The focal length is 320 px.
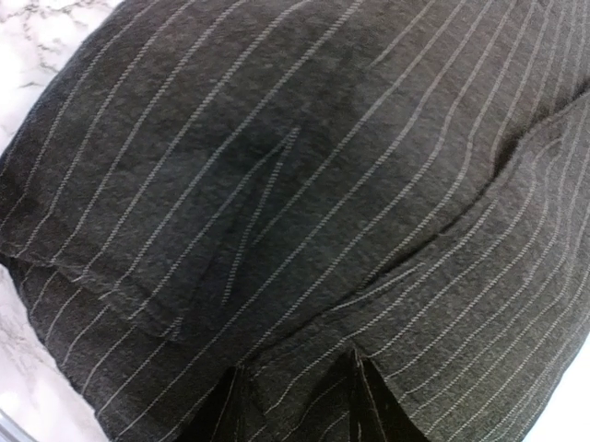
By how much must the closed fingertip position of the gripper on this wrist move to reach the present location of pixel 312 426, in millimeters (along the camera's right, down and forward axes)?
(8, 20, 0)

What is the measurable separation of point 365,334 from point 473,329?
42 mm

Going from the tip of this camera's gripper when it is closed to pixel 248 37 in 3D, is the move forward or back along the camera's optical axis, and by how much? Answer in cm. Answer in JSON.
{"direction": "back", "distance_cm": 2.1}

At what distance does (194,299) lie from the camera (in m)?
0.097

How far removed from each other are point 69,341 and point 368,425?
0.345 feet

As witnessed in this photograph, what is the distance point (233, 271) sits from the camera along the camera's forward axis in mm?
99

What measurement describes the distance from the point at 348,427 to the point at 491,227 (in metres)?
0.084

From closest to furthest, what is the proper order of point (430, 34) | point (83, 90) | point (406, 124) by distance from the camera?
point (83, 90) < point (406, 124) < point (430, 34)

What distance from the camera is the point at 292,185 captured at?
9.7 centimetres

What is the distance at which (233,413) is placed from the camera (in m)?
0.083

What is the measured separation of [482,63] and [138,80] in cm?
14.4

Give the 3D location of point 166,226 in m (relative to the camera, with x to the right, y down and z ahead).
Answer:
(-0.037, 0.002, 0.094)

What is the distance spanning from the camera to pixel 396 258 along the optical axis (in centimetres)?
9.6

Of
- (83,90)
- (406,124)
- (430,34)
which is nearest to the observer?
(83,90)

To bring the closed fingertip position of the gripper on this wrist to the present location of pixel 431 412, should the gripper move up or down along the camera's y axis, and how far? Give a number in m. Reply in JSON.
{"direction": "down", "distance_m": 0.021}

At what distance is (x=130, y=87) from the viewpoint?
0.075 m

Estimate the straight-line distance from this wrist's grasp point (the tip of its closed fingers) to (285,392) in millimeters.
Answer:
7

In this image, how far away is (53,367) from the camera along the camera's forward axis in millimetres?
96

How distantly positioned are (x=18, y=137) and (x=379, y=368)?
0.141m

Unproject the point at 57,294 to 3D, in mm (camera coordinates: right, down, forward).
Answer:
(-84, 28, 93)

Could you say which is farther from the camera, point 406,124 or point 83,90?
point 406,124

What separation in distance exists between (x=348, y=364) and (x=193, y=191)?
0.241 feet

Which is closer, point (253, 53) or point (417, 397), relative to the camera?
point (253, 53)

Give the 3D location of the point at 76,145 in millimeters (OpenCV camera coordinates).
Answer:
(-63, -22, 79)

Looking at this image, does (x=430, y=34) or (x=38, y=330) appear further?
(x=430, y=34)

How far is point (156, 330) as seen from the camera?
94 mm

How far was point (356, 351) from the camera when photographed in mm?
94
